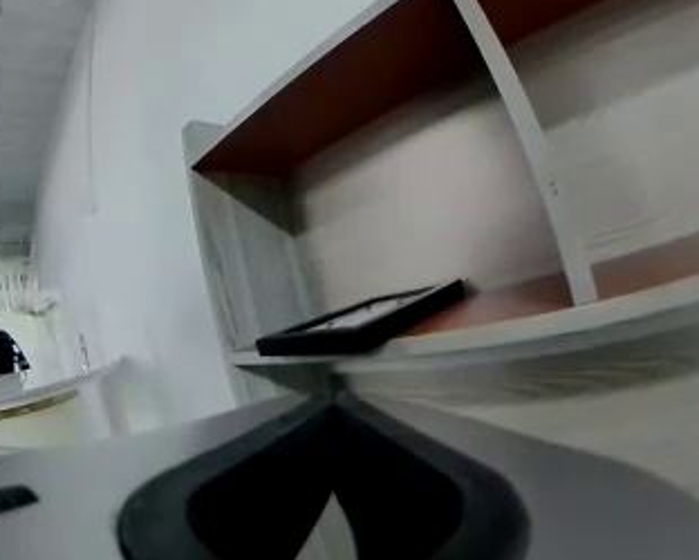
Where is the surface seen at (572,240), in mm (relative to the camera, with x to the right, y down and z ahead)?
(105, -16, 144)

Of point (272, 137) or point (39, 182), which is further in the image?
point (39, 182)

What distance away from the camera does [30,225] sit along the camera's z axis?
2907mm

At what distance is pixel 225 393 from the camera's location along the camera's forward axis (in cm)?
60.7

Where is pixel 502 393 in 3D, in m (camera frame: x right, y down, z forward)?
(0.143, 0.108, 0.302)

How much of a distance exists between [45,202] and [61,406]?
2.473 meters

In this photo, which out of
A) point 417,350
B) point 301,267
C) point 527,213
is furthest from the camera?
point 301,267

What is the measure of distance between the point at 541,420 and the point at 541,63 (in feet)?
1.034

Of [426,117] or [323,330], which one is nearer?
[323,330]

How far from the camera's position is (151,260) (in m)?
0.751

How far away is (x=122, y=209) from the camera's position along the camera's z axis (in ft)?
2.828

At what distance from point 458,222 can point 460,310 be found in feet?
0.330

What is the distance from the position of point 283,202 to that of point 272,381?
225 mm

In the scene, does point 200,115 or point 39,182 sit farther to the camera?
point 39,182

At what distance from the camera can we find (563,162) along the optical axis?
0.243m

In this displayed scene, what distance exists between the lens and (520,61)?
24.2cm

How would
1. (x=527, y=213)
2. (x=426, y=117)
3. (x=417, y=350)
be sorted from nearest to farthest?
(x=417, y=350), (x=527, y=213), (x=426, y=117)

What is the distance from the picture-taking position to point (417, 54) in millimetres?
235

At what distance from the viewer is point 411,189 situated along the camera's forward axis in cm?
33.0

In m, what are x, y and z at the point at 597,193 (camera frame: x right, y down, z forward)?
(0.199, -0.064, 0.233)

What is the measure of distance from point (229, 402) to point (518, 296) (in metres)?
0.552

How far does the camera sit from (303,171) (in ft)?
1.345

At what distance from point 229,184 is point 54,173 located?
232.3 centimetres
